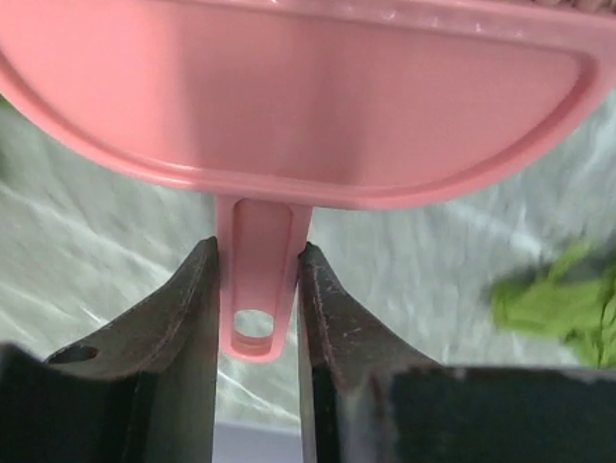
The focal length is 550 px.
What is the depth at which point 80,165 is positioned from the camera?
8.64 inches

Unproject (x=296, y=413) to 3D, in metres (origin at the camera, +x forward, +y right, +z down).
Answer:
(0.293, -0.006, 0.095)

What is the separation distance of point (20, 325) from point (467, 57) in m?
0.26

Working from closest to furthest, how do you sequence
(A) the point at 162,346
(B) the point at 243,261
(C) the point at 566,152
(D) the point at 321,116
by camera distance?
1. (A) the point at 162,346
2. (D) the point at 321,116
3. (B) the point at 243,261
4. (C) the point at 566,152

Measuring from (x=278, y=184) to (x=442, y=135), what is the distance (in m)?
0.04

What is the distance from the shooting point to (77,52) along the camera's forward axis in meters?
0.10

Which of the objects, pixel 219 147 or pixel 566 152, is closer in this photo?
pixel 219 147

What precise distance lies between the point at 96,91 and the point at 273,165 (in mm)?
38

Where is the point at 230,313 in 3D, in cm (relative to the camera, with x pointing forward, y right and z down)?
(16.1, -2.3, 2.4)

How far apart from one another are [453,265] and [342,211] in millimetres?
56

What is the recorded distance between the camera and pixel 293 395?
28.6 centimetres

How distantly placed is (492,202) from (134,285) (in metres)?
0.16

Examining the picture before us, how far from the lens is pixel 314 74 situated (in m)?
0.10

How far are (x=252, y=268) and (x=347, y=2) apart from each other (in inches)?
3.18

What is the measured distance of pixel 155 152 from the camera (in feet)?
0.37

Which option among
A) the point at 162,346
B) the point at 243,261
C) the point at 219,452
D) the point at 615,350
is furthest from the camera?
the point at 219,452

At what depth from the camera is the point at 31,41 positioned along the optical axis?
0.309ft

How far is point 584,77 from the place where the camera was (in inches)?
3.73

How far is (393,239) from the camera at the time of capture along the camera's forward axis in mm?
234

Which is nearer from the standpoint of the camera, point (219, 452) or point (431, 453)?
point (431, 453)

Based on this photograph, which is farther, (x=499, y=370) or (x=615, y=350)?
(x=615, y=350)

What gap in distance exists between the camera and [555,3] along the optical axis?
0.09m

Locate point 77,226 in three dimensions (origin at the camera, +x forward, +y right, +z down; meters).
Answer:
(0.235, -0.101, -0.002)
